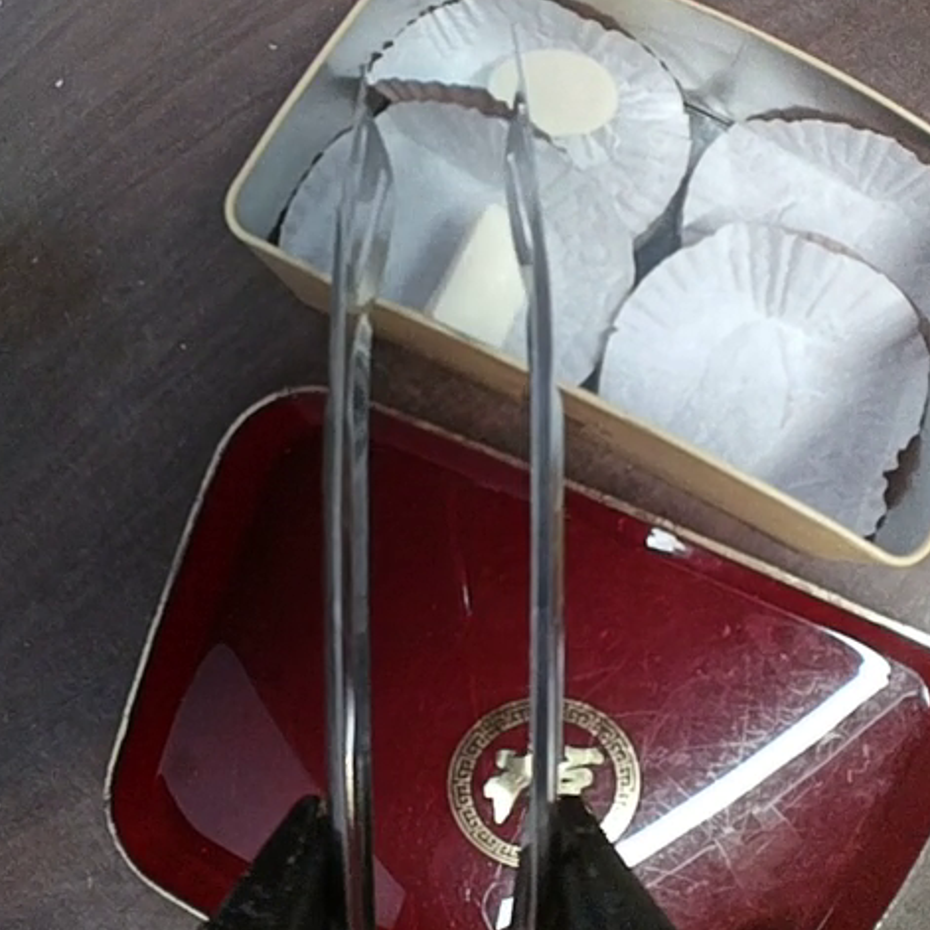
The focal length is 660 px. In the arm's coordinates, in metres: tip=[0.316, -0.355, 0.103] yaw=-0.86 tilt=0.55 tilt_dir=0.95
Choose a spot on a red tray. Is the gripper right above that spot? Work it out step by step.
Red tray: pixel (773, 739)
Where the gripper would land: (483, 707)
Offset right in the picture ≈ 0.086 m
Offset up in the picture ≈ -0.012 m
Picture right, in the arm's axes = (cos(yaw), sin(yaw)) = (cos(-0.86), sin(-0.86)) = (0.652, -0.758)
Picture up, in the arm's axes = (-sin(yaw), cos(yaw)) = (0.758, 0.652)
Move = offset right × picture right + offset up × picture up = 0.086 × (0.652, -0.758) + (-0.012) × (0.758, 0.652) = (0.047, -0.073) m
Target = tip + move = (0.316, -0.355) + (0.047, -0.073) = (0.363, -0.428) m
Distance to move = √(0.047² + (-0.073)²) = 0.087 m
Lined up (within 0.02 m)? 0.087 ≥ 0.02, so no
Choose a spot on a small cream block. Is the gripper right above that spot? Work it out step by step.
Small cream block: pixel (575, 99)
Where the gripper would land: (483, 707)
Offset right in the picture ≈ 0.030 m
Offset up in the picture ≈ 0.175 m
Picture right, in the arm's axes = (cos(yaw), sin(yaw)) = (cos(-0.86), sin(-0.86)) = (0.652, -0.758)
Picture up, in the arm's axes = (-sin(yaw), cos(yaw)) = (0.758, 0.652)
Move = offset right × picture right + offset up × picture up = 0.030 × (0.652, -0.758) + 0.175 × (0.758, 0.652) = (0.152, 0.091) m
Target = tip + move = (0.316, -0.355) + (0.152, 0.091) = (0.468, -0.264) m
Distance to move = √(0.152² + 0.091²) = 0.177 m
Lined up (within 0.02 m)? 0.177 ≥ 0.02, so no
